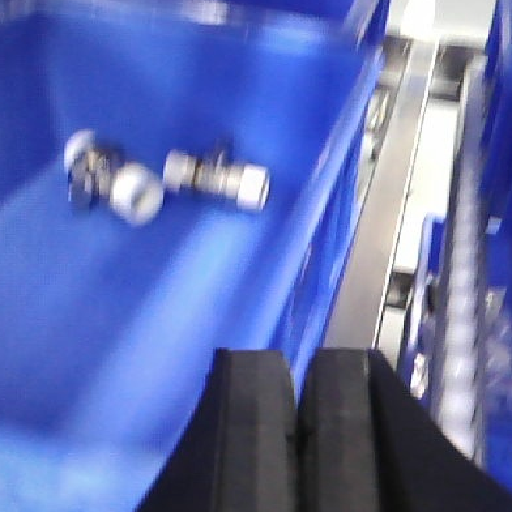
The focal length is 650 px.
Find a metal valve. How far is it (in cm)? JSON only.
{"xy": [102, 176], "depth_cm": 56.5}
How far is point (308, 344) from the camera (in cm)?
48.3
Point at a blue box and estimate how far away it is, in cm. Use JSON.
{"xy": [50, 333], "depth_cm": 46.7}
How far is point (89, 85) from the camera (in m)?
0.616
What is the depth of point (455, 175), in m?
0.725
